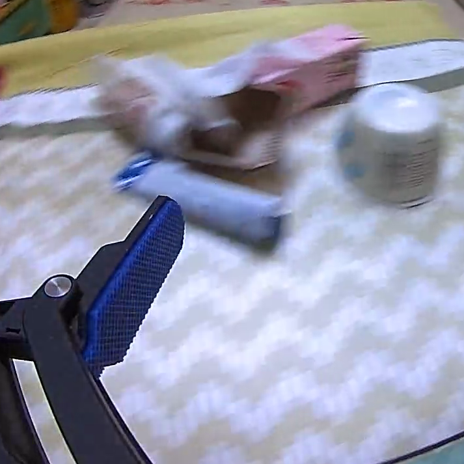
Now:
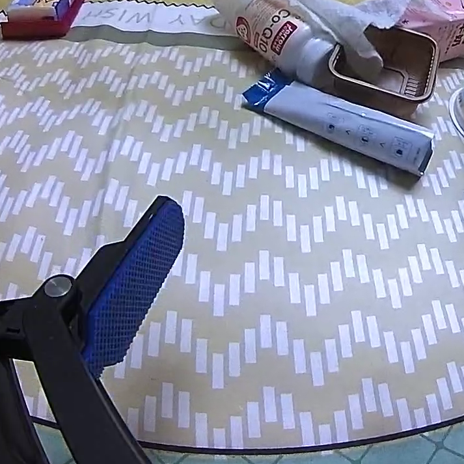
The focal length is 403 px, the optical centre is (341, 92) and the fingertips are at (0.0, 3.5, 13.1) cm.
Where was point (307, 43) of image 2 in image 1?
[165, 119]
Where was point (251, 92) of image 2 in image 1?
[121, 176]
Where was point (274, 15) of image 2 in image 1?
[132, 97]
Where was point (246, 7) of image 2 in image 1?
[112, 90]
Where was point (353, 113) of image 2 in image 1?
[200, 190]
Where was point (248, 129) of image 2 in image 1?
[116, 216]
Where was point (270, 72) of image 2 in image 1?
[144, 150]
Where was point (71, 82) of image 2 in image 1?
out of view
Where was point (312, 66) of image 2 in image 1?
[173, 141]
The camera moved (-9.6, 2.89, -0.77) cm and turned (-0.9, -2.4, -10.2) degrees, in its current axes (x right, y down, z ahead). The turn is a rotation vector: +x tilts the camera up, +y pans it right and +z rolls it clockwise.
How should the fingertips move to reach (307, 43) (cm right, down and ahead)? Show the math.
Match in image 1: (165, 119)
Lens distortion: too large to triangulate
Depth by eye ≈ 28.5 cm
Right of the camera = (x − centre x) × depth / focal length = (307 − 341) × 28.5 / 403 = -2.4 cm
Down from the camera = (y − centre y) × depth / focal length = (43 − 92) × 28.5 / 403 = -3.5 cm
Offset = (right, down, depth) − fingertips = (-2.4, -3.5, 28.5) − (0.0, 3.5, 13.1) = (-2.4, -7.0, 15.4) cm
Is that point where the fingertips would close? no
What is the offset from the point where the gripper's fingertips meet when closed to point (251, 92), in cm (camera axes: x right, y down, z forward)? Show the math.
Match in image 1: (121, 176)
Lens distortion: too large to triangulate
Depth by eye ≈ 27.6 cm
Right of the camera = (x − centre x) × depth / focal length = (251 − 341) × 27.6 / 403 = -6.2 cm
Down from the camera = (y − centre y) × depth / focal length = (92 − 92) × 27.6 / 403 = 0.0 cm
Offset = (right, down, depth) − fingertips = (-6.2, 0.0, 27.6) − (0.0, 3.5, 13.1) = (-6.2, -3.5, 14.5) cm
Is that point where the fingertips would close? no
